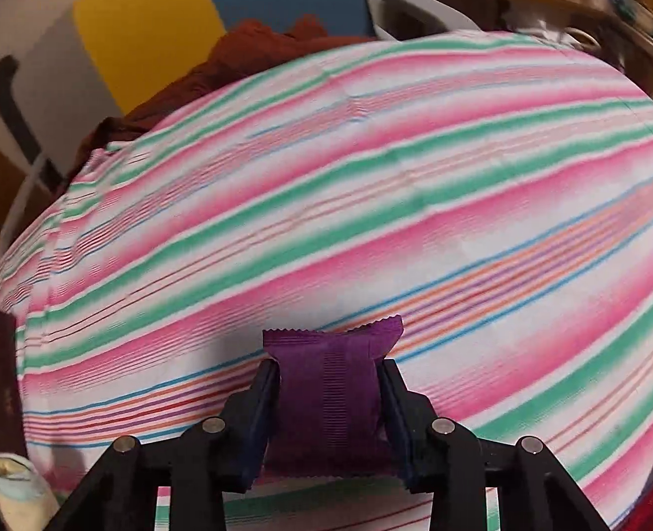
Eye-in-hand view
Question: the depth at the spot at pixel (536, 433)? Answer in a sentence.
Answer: The scene depth at the spot at pixel (536, 433) is 10.7 cm.

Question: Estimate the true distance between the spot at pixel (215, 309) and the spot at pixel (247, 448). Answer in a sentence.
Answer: The straight-line distance between the spot at pixel (215, 309) and the spot at pixel (247, 448) is 12.7 cm.

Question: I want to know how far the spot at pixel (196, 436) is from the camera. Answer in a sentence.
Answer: The camera is separated from the spot at pixel (196, 436) by 6.5 cm.

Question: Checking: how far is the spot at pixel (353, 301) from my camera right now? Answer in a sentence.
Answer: The distance between the lens and the spot at pixel (353, 301) is 16.4 cm.

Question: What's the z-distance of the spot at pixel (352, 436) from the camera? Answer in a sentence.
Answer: Along the camera's viewing axis, the spot at pixel (352, 436) is 8.7 cm out.

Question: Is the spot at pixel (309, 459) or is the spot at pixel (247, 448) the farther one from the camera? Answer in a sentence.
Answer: Checking the spot at pixel (309, 459) against the spot at pixel (247, 448), the farther from the camera turns out to be the spot at pixel (309, 459).

